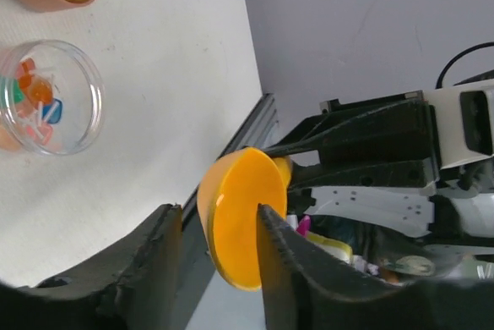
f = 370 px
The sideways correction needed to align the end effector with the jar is 0.141 m to the left.
